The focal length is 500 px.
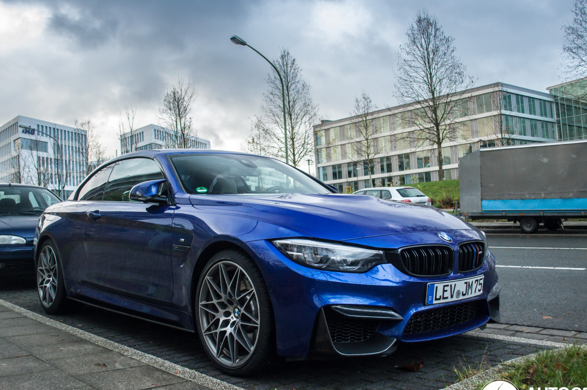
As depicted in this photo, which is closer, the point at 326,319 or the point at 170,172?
the point at 326,319

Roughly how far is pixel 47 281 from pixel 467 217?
51.3 ft

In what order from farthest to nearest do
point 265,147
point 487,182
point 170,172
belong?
1. point 265,147
2. point 487,182
3. point 170,172

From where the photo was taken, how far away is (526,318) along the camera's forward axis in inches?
177

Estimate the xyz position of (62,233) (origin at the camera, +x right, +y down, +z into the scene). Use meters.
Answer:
(-2.21, 0.37, 4.88)

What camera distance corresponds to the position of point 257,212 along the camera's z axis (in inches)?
121

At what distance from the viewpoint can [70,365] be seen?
123 inches

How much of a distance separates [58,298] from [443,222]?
3722 mm

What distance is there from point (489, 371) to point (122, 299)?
107 inches

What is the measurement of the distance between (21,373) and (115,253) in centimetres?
123

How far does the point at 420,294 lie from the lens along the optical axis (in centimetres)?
275

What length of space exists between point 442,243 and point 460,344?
1.07m

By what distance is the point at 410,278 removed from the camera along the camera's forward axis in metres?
2.74

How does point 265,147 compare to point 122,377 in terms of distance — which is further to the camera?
point 265,147

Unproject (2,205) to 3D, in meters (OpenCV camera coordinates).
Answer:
(-4.38, 0.16, 7.70)

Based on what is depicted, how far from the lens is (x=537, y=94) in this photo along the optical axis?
66.1 m

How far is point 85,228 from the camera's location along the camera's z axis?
4512 mm

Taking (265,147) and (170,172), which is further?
(265,147)

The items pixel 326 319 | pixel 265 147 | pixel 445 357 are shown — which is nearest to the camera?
pixel 326 319

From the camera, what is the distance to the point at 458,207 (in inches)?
999

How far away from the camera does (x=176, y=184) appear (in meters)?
3.76

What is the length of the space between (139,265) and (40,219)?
2417mm

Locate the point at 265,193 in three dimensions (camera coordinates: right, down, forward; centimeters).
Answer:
(-21, -1, 377)
